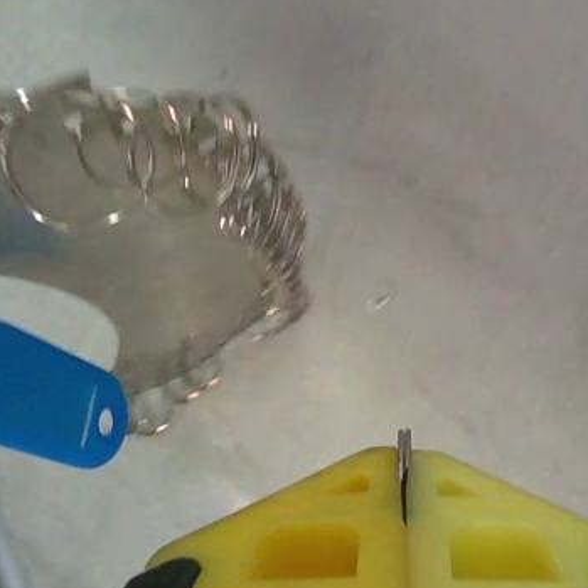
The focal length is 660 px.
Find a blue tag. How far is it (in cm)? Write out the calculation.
Pixel: (21, 395)
Opposite edges: (13, 447), (44, 340)
Apparent span = sqrt((44 - 13)^2 + (447 - 340)^2) = 111 px
Real span ≈ 1.9 cm
Distance from the camera = focal length * real span / apparent span = 660 * 1.9 / 111 = 11.3 cm
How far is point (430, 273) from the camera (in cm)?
23.6
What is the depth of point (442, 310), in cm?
23.0
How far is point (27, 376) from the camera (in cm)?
11.7
